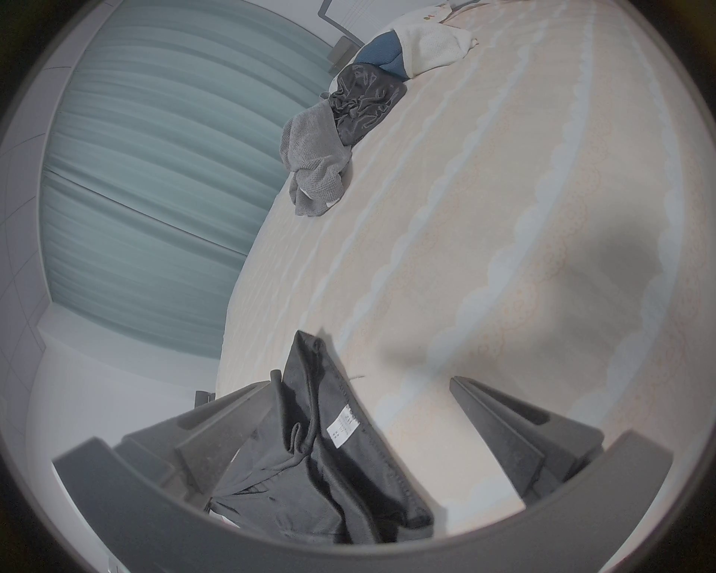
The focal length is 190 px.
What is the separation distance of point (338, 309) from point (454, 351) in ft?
0.392

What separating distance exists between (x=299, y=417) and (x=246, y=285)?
29.47 inches

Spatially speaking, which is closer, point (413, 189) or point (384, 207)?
point (413, 189)

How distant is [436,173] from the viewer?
145 millimetres

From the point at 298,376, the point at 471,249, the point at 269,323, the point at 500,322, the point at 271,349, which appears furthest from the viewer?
the point at 269,323

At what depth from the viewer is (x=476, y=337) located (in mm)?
91

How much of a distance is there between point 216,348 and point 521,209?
2.715 metres

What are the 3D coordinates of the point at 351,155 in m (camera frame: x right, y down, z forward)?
(-0.011, -0.241, 0.313)

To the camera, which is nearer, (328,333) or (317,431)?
(317,431)

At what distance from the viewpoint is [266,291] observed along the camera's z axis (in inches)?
16.98

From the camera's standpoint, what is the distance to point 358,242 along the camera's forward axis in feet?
0.663

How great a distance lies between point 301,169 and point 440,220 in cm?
25.8

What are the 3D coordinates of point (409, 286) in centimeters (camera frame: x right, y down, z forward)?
(3.7, 0.0, 13.5)

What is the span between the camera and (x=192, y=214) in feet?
3.646

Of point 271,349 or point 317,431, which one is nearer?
point 317,431

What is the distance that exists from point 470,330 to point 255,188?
1.551 metres

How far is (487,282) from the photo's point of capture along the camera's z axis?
94 millimetres

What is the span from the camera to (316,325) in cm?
21.3

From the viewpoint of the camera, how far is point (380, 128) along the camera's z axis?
26.1 cm

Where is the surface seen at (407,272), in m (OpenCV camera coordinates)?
(0.037, -0.011, 0.141)

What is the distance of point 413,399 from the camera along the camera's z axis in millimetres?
106

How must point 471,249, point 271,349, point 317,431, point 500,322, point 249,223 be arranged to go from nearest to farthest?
point 500,322 < point 471,249 < point 317,431 < point 271,349 < point 249,223

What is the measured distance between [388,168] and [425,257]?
136 millimetres
